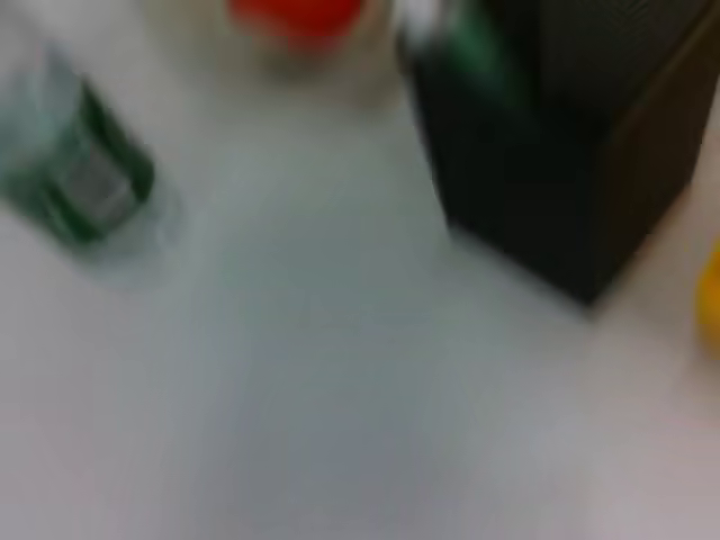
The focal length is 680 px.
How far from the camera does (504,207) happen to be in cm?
25.0

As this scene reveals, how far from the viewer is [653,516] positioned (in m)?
0.240

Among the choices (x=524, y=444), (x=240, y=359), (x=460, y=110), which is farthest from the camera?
(x=240, y=359)

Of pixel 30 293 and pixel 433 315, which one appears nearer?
pixel 433 315

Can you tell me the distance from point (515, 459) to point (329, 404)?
0.265ft

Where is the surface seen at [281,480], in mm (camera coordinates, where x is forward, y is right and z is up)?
(285, -36, -87)

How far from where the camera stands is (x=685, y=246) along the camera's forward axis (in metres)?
0.276

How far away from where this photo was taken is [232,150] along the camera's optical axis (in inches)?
14.25

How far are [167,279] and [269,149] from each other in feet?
0.279

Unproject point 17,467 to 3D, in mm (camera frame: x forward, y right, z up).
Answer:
(324, -165, -92)

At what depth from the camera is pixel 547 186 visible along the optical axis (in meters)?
0.218

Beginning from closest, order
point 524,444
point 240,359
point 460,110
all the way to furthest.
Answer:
point 460,110, point 524,444, point 240,359

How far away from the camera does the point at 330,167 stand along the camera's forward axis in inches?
13.39

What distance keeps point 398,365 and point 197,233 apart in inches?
5.09

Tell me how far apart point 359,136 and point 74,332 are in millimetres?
174

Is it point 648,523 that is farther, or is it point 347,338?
point 347,338

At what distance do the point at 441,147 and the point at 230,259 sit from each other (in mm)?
137

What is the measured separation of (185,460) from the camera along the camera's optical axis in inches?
11.88

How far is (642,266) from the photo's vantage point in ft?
0.914

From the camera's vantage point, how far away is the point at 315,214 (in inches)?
13.07

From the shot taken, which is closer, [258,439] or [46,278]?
[258,439]

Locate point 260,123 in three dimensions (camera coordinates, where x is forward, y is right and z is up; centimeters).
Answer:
(36.4, -5.7, 7.9)

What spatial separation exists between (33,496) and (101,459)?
0.120 ft
